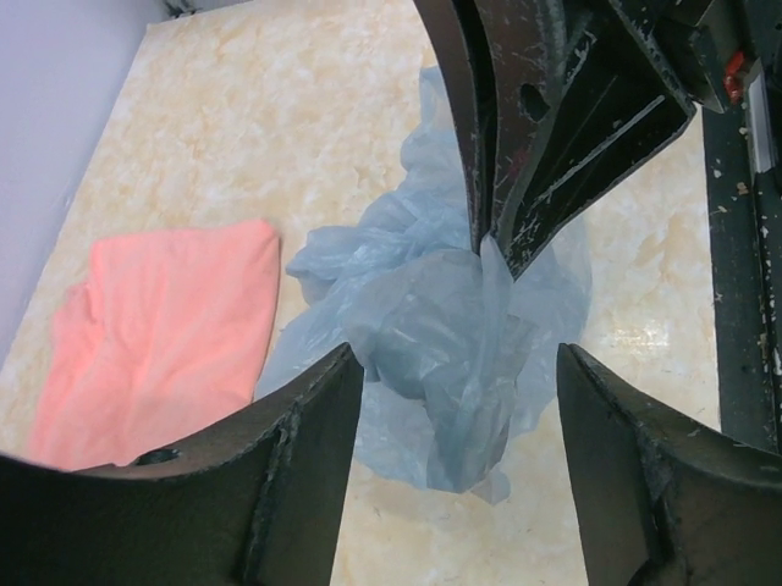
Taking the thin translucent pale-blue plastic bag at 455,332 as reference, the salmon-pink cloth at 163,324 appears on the left side in the photo.
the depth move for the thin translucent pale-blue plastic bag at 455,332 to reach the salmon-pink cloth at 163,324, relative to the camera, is farther
